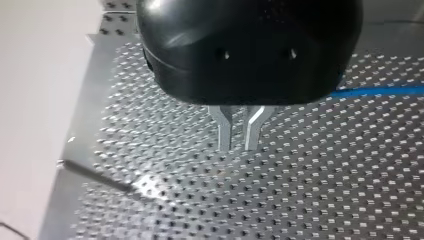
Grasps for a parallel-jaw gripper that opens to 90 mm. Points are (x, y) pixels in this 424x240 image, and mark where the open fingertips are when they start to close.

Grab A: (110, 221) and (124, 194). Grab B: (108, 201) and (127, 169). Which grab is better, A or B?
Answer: B

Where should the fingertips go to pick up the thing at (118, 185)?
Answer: [[111, 195], [122, 175]]

